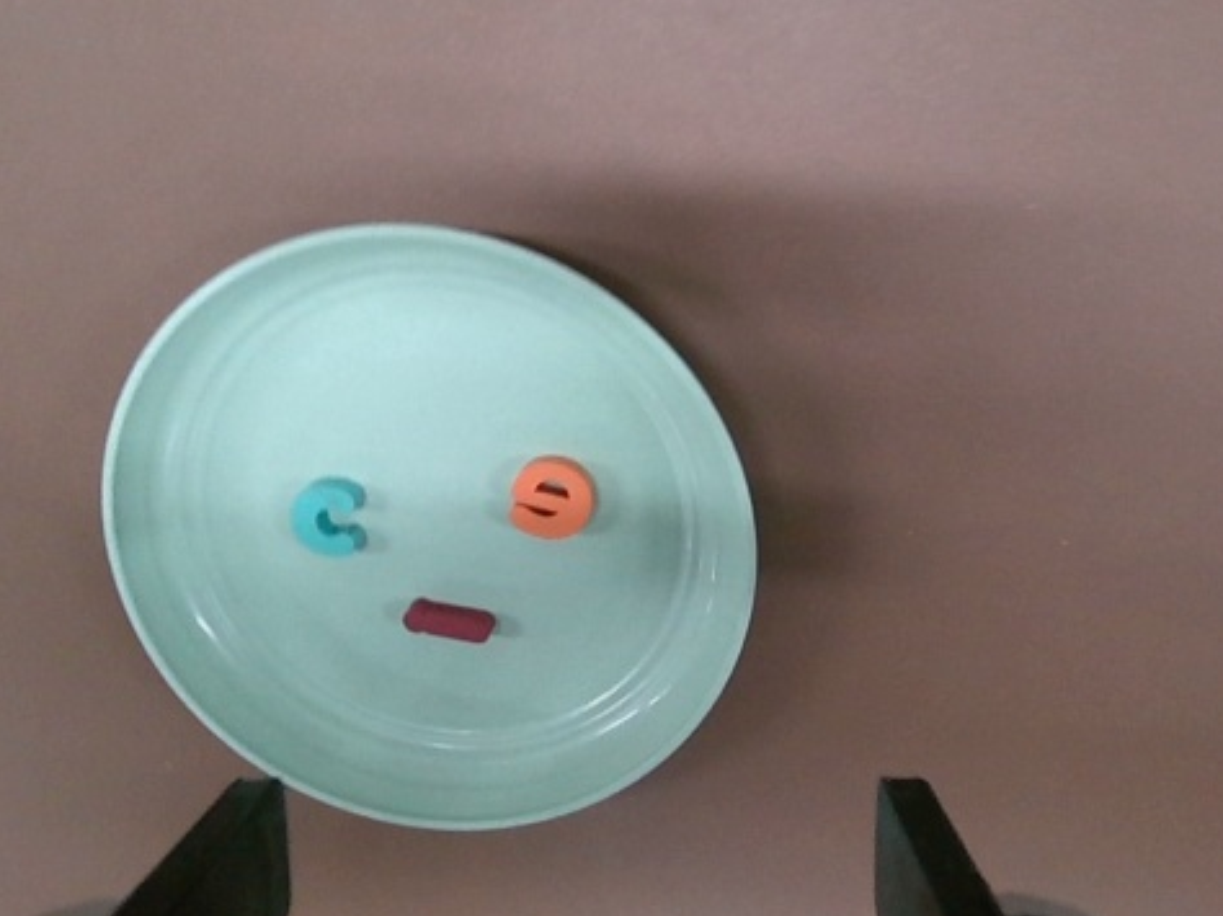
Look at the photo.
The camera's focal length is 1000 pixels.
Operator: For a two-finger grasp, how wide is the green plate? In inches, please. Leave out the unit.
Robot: 7.7
